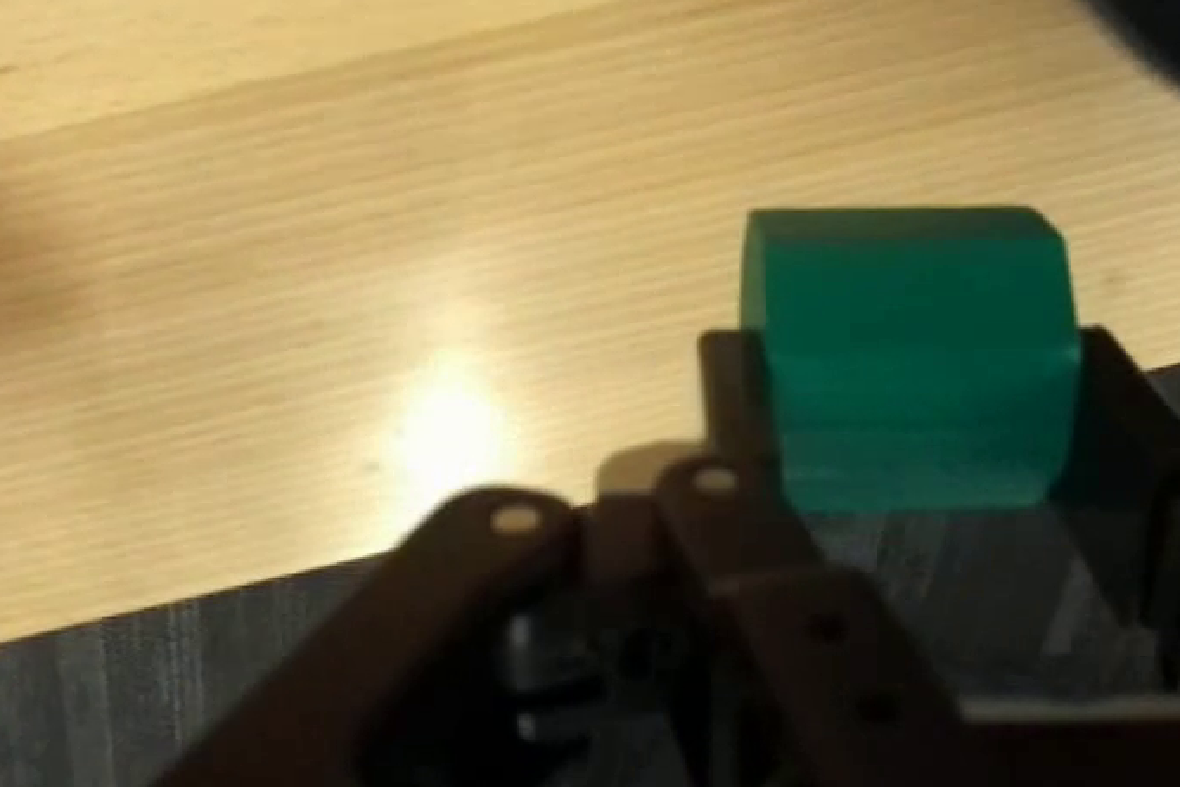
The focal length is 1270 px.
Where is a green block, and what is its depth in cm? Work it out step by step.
Pixel: (907, 301)
Endpoints: (767, 361), (1079, 356)
Size in the image = sqrt((1079 - 767)^2 + (361 - 356)^2) = 312 px
Real size ≈ 3.7 cm
Depth = focal length * real size / size in the image = 1270 * 3.7 / 312 = 15.1 cm
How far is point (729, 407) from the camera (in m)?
0.14
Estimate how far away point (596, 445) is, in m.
0.32
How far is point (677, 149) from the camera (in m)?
0.29
